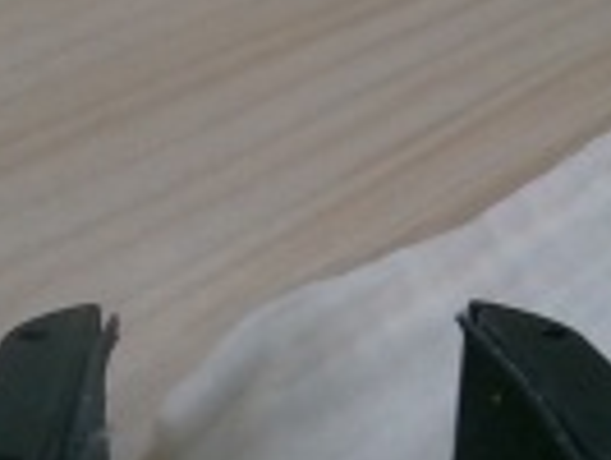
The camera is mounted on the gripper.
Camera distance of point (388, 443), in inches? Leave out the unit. 4.7
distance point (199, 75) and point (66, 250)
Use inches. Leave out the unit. 1.7
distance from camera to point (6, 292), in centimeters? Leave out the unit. 13.1
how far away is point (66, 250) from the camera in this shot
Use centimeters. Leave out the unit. 13.8
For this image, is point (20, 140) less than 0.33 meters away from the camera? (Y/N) Y
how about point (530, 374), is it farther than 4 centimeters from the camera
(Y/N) Y
